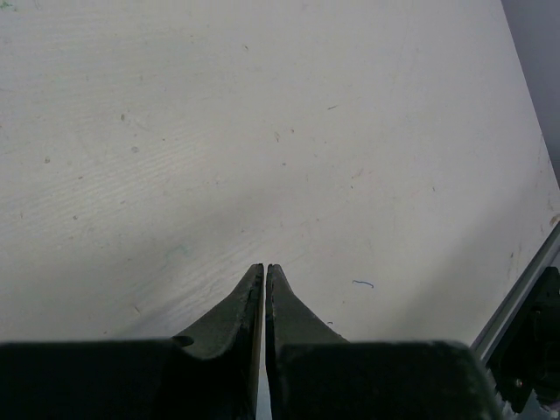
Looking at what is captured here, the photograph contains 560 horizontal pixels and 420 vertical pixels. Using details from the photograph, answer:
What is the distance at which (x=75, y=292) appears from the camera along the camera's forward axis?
0.551ft

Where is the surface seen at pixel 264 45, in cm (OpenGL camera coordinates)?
(-1.5, 12.2, -24.7)

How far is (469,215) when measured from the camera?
37.1 cm

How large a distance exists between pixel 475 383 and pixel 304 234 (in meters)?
0.22

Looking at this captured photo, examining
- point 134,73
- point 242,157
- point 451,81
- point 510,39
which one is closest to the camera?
point 134,73

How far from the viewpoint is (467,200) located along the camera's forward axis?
1.221 feet

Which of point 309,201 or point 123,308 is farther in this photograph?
point 309,201

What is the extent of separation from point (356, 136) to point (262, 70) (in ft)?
0.32

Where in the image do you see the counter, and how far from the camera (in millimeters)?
(262, 131), 238 millimeters

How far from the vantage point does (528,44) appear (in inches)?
20.76

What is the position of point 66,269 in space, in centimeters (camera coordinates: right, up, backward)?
(-10.8, -2.8, -16.7)

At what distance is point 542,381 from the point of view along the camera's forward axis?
381mm

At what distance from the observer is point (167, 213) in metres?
0.20

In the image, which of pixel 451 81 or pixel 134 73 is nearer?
pixel 134 73

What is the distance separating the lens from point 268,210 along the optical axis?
23.4cm

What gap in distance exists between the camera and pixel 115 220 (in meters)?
0.18

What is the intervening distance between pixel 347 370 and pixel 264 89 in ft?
0.77

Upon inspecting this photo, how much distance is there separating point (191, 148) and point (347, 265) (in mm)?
146
